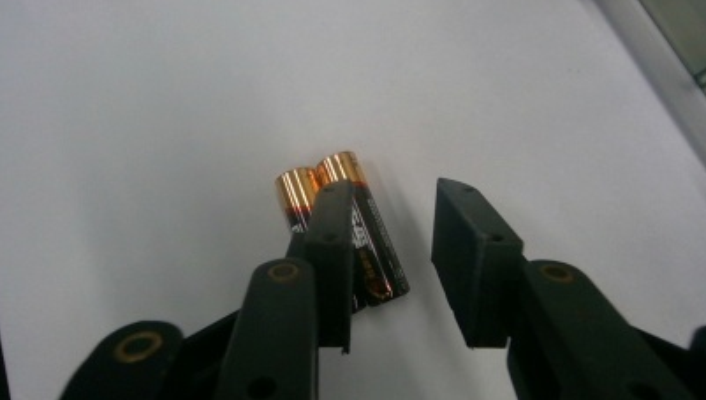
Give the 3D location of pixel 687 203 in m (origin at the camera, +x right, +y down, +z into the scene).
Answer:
(0.112, 0.001, 0.126)

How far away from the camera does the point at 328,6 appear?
15.0 cm

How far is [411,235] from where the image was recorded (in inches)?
5.15

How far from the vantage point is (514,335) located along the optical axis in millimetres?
72

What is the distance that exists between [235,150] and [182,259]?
0.140 feet

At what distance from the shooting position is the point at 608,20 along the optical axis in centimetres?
14.1

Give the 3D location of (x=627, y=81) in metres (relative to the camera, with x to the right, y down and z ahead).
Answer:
(0.100, -0.043, 0.136)

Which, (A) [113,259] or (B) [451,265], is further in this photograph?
(A) [113,259]

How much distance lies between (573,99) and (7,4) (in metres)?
0.228

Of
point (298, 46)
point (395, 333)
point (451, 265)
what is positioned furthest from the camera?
point (298, 46)

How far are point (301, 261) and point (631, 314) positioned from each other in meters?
0.112

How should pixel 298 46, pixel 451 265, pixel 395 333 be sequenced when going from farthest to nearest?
1. pixel 298 46
2. pixel 395 333
3. pixel 451 265

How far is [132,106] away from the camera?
147mm

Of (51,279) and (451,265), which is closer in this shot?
(451,265)

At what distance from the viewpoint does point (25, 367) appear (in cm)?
13.1

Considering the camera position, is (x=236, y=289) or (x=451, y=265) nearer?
(x=451, y=265)

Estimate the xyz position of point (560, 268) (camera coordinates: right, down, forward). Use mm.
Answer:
(39, 13, 71)

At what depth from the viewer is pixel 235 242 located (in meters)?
0.134

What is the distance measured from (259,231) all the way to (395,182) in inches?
1.99

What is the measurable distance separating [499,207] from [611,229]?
3.8cm

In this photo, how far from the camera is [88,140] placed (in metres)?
0.145

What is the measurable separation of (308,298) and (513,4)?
5.54 inches

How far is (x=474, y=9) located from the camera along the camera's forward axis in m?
0.145
